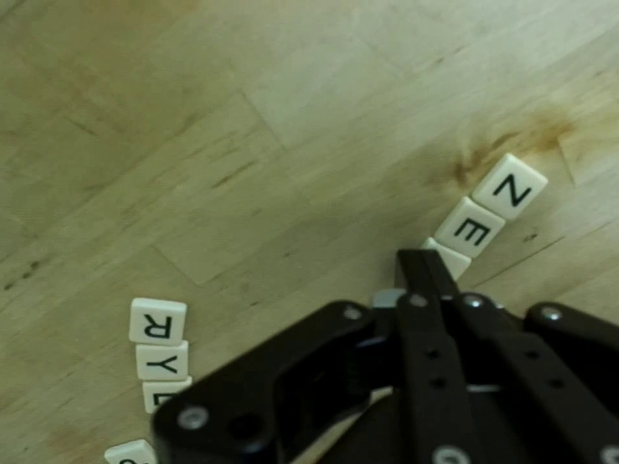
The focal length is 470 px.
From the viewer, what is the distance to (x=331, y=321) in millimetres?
116

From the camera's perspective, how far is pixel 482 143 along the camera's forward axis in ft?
0.493

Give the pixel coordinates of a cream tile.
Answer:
(451, 259)

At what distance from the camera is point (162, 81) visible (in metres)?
0.132

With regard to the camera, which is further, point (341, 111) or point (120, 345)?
point (120, 345)

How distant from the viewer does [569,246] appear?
0.580ft

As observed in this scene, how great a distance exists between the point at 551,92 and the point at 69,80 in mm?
139

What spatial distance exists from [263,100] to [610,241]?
0.463 ft

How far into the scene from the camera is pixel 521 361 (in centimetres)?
9.3

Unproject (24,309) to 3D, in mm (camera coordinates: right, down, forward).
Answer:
(-99, 27, 170)

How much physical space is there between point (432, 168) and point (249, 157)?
0.194 ft

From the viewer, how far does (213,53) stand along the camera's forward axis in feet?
0.423

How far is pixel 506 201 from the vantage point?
158mm

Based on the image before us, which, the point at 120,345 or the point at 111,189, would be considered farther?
the point at 120,345

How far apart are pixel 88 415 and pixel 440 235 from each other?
163mm

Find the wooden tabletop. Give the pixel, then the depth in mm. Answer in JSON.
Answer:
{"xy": [268, 194], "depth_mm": 154}

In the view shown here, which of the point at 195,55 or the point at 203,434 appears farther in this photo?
the point at 195,55

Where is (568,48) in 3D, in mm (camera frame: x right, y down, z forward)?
(76, -54, 136)

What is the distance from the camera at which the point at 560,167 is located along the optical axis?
0.518ft
